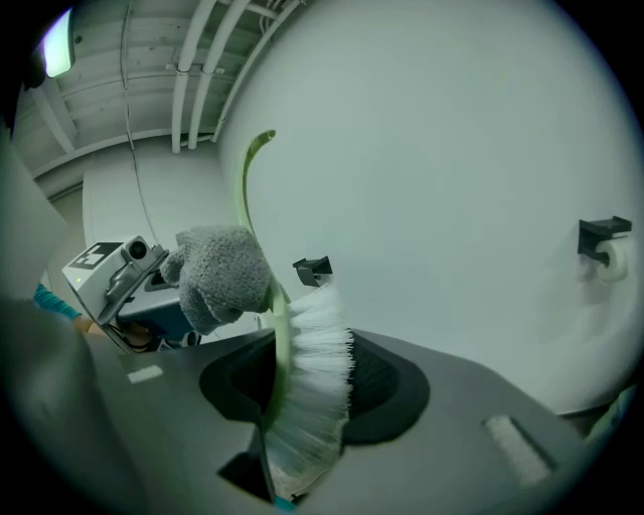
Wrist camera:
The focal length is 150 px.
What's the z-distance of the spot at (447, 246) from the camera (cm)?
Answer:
38.8 cm
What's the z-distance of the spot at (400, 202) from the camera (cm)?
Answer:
44.4 cm
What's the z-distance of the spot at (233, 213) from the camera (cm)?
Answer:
146.9 cm
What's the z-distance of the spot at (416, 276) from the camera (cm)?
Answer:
48.3 cm
